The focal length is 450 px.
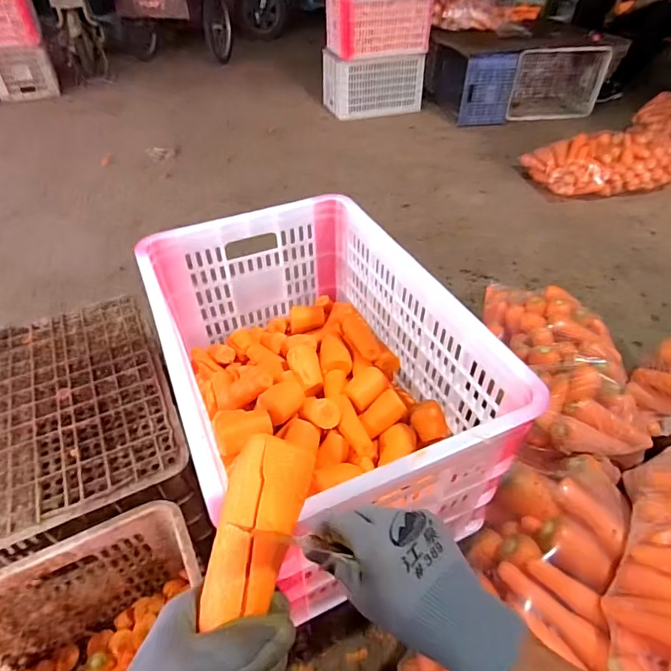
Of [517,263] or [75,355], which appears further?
[517,263]

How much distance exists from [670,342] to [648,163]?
3.415ft

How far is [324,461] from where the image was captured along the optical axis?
23.69 inches

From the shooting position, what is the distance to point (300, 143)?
2.064 m

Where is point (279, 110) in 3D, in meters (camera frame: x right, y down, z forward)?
(-0.294, -1.173, 2.361)

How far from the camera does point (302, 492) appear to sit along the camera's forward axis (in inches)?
12.22

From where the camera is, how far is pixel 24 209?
5.744 feet

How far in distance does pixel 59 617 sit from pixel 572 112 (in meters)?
2.754

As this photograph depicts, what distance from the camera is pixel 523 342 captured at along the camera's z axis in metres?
1.003

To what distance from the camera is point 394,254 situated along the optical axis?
2.164 ft

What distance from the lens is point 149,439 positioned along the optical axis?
748 millimetres

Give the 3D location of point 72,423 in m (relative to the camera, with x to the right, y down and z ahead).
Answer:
(-0.447, 0.149, 0.771)

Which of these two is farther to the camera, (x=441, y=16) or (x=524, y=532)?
(x=441, y=16)

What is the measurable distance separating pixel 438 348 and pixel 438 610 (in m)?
0.376

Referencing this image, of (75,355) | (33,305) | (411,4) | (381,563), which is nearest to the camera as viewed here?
(381,563)

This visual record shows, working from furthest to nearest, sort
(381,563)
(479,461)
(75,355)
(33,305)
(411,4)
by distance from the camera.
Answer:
(411,4) > (33,305) > (75,355) > (479,461) > (381,563)

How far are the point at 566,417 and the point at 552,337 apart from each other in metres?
0.275

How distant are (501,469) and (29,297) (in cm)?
143.6

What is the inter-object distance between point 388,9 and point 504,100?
665mm

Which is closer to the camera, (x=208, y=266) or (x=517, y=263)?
(x=208, y=266)

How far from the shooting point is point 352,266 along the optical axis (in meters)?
0.802

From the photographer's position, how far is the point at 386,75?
7.141ft

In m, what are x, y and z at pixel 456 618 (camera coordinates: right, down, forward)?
(0.077, 0.179, 0.287)
